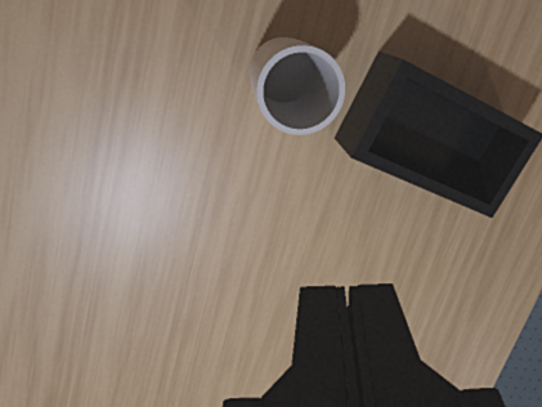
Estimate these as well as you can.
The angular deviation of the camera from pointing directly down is 26°.
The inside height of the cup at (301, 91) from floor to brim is 6 cm.
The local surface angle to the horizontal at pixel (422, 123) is 0°.
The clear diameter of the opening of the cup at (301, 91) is 4 cm.
